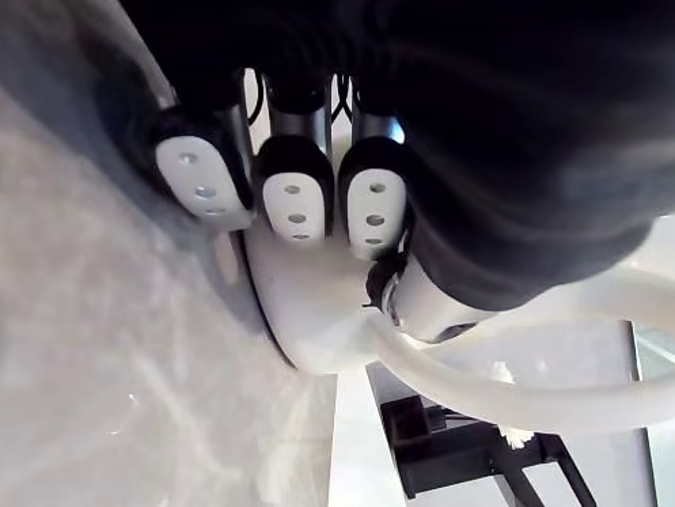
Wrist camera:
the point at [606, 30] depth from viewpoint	0.04 m
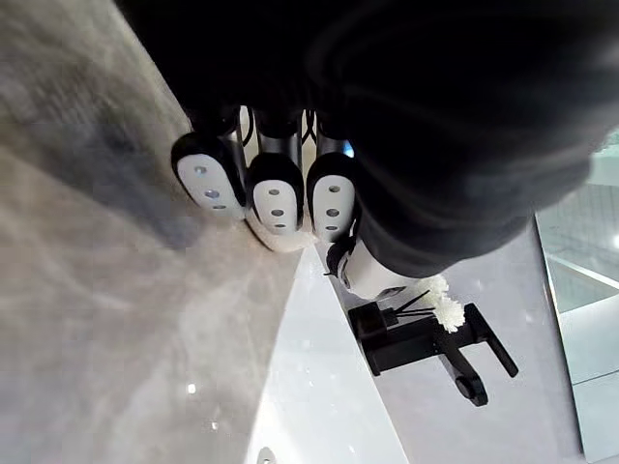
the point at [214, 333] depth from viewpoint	0.09 m
